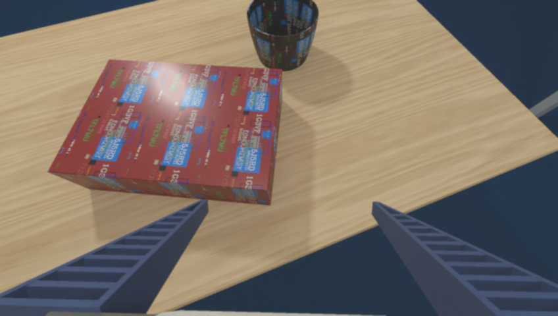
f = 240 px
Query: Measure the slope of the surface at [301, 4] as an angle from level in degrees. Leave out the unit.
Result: 86
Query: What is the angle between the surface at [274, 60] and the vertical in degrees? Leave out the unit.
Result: 10
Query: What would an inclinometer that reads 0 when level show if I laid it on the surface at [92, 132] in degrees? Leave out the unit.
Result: 0
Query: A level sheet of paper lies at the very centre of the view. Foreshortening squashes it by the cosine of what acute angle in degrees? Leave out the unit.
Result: 25
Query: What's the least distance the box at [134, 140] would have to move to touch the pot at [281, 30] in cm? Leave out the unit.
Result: 4.7
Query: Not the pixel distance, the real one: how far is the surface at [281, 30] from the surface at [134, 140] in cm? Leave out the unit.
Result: 29.7
